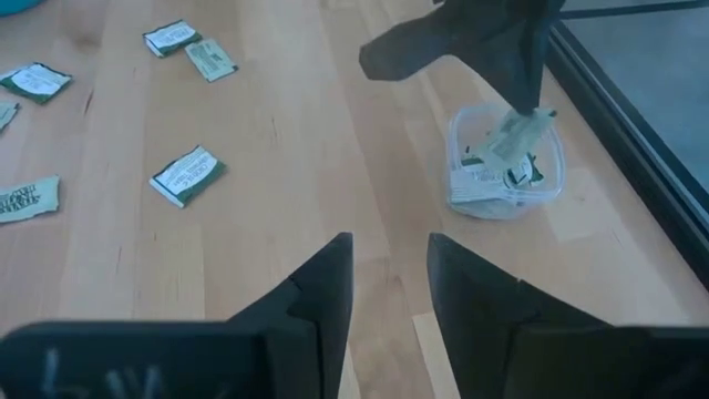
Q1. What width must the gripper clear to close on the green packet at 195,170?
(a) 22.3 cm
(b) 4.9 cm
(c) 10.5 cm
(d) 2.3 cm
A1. b

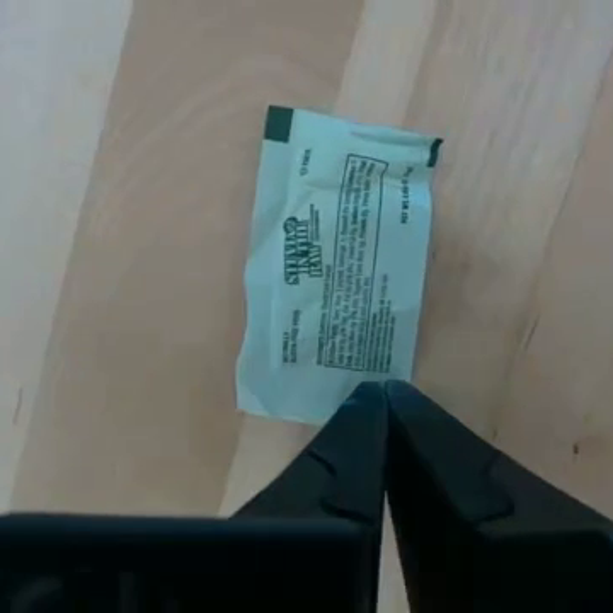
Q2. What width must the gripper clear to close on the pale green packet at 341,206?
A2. 2.9 cm

